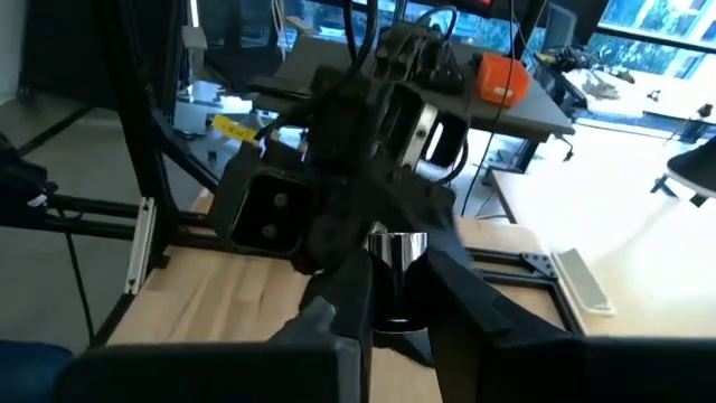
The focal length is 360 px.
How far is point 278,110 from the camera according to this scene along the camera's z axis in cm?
87.0

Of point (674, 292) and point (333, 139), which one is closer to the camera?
point (333, 139)

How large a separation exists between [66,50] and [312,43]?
6.585 ft

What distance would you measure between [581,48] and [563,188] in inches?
63.28

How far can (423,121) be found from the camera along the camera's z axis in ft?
0.656

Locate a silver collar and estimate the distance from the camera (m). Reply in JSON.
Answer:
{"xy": [399, 249], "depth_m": 0.097}

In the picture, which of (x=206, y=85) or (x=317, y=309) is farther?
(x=206, y=85)

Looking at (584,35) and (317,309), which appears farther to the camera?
(584,35)

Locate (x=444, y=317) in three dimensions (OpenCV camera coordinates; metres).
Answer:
(0.017, 0.024, 0.077)

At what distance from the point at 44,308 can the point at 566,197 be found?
1891 millimetres

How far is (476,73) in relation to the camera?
0.971m

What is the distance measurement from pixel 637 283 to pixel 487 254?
1.337ft

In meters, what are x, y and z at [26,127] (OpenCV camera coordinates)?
(-2.029, -0.455, 2.144)

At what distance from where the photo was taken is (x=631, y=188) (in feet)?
4.100

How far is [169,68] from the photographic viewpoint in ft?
6.951

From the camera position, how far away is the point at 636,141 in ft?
9.741

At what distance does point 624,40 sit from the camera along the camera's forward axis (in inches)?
120.32

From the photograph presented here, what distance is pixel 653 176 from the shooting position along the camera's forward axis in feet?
5.682
